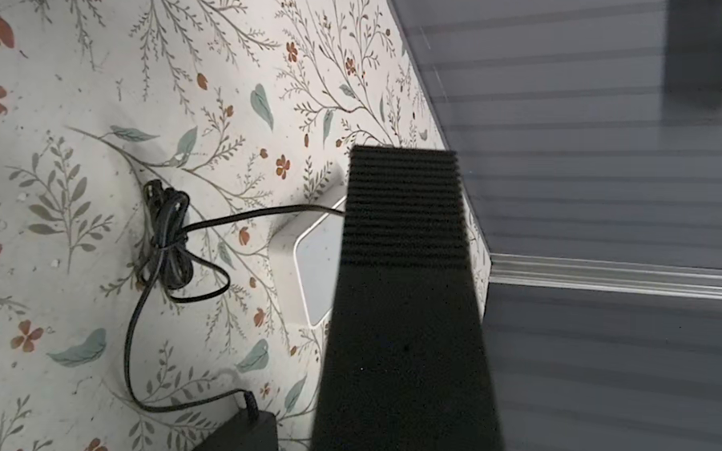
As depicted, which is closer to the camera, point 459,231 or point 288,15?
point 459,231

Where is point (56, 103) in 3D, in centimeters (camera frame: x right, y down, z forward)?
(-13.4, -5.2, 24.7)

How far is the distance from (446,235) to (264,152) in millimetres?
293

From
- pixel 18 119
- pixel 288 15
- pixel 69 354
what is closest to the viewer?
pixel 18 119

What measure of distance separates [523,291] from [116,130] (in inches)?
34.13

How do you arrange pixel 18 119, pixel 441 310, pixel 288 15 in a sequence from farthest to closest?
pixel 288 15, pixel 18 119, pixel 441 310

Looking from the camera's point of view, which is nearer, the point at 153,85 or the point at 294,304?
the point at 153,85

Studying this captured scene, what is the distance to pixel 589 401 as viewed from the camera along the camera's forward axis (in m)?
0.874

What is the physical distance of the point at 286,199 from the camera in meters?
0.404

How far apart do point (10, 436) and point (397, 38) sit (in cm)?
46.1

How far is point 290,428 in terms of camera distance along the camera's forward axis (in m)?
0.425

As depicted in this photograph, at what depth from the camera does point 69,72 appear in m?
0.251

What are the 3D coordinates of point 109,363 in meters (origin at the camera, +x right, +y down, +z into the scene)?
(-0.122, 0.062, 0.281)

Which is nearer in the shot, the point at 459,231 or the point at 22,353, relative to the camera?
the point at 459,231

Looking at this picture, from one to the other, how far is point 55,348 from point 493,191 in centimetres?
70.9

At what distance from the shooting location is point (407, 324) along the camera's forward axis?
84 mm

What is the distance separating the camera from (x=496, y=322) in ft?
3.285

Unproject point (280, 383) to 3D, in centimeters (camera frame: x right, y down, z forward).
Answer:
(-5.7, 10.5, 40.8)

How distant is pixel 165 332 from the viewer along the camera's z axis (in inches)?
12.23

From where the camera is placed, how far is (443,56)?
64.9 centimetres

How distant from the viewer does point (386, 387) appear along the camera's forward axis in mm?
74

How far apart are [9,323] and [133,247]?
0.064m

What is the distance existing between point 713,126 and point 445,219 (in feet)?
2.168
